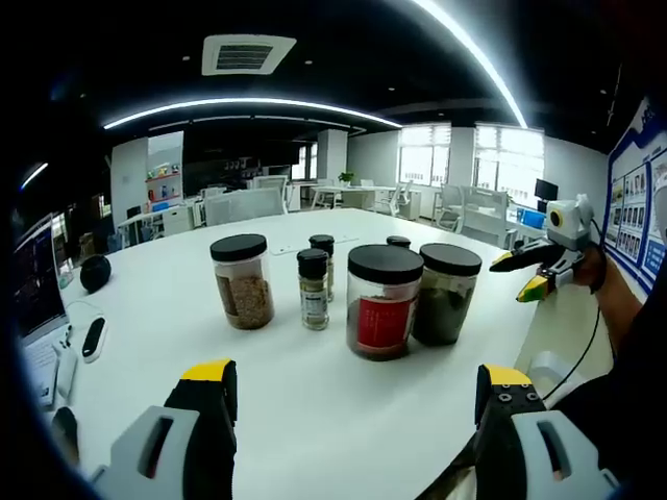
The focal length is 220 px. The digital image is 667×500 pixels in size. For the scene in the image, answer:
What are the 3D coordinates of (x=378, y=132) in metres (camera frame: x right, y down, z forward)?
(0.831, -3.796, 5.426)

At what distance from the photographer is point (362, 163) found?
6161 millimetres

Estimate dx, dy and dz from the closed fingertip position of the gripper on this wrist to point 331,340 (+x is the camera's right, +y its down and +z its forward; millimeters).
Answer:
(-21, 48, 156)

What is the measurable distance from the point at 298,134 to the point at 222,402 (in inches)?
266.07

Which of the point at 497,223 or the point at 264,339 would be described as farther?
the point at 497,223

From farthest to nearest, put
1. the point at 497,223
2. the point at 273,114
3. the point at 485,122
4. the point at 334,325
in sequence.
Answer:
the point at 273,114, the point at 485,122, the point at 497,223, the point at 334,325

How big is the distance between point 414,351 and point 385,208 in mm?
3937

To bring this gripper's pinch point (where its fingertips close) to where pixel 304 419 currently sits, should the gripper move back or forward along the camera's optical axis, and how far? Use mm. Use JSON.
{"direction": "forward", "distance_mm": 44}

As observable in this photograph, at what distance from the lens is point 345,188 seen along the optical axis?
164.33 inches

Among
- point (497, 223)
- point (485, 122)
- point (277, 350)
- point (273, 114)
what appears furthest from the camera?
point (273, 114)

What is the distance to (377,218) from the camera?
1.091 metres

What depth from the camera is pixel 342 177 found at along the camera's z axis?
180.95 inches

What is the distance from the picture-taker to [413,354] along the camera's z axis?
256mm

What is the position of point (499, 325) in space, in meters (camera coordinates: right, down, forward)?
(0.253, 0.101, 0.300)

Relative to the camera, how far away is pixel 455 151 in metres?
3.912

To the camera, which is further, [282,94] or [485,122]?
[485,122]

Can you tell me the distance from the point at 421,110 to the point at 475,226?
3.458m

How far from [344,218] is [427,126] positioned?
4951 mm

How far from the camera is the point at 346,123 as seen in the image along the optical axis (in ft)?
16.781

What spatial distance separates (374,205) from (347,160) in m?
3.317

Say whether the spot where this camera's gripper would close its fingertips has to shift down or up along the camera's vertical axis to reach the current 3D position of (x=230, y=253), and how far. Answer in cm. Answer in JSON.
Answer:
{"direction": "up", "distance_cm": 6.5}

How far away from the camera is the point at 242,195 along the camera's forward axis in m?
1.046

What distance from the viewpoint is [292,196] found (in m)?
5.285

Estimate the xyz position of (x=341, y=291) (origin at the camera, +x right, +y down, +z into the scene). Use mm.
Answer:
(-15, 46, 402)

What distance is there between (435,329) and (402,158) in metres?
5.844

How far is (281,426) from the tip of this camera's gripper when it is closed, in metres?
0.120

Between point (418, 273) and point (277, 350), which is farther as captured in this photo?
point (277, 350)
